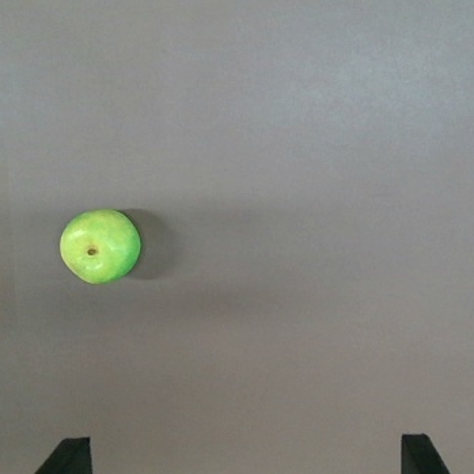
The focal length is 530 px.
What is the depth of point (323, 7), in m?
0.554
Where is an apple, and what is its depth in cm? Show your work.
Position in the image: (98, 245)
Edge pixels: (73, 218), (127, 272)
Apparent size = √((127 − 73)² + (272 − 218)²) = 76 px
Actual size ≈ 7.9 cm
Depth = focal length × actual size ÷ apparent size = 530 × 7.9 ÷ 76 = 55.1 cm
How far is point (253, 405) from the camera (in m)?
0.657
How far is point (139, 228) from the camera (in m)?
0.612
